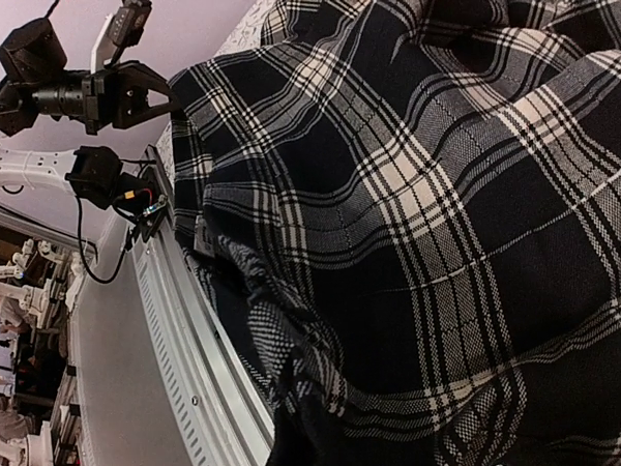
Relative to the gripper, how far over to the left or right is the plaid garment at x=407, y=173? Answer in a sentence.
Answer:
The arm's lateral step to align the jaws with the plaid garment at x=407, y=173 is 2.3 inches right.
Guess how far the plaid garment at x=407, y=173 is from the lens. Answer in a sentence.
Answer:
The distance between the camera and the plaid garment at x=407, y=173 comes out to 7.8 inches.
how far up or down should you move the gripper, in its own frame, to line up on the plaid garment at x=407, y=173? Answer in a sentence.
Answer:
In gripper coordinates, the vertical delta from the gripper's pointing axis to the plaid garment at x=407, y=173 is 1.6 inches up.
